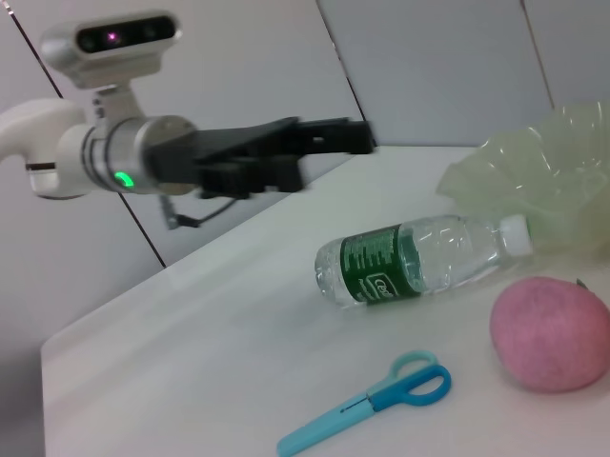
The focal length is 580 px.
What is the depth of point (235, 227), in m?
0.91
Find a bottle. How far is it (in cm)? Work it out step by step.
Location: (431, 254)
Edges: (318, 281), (528, 231)
Apparent size = √((528 − 318)² + (281 − 231)²) = 216 px
Physical size ≈ 17.3 cm
Distance = focal length × physical size ÷ apparent size = 580 × 17.3 ÷ 216 = 46.5 cm
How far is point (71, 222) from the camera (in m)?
0.83
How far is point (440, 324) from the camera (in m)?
0.44
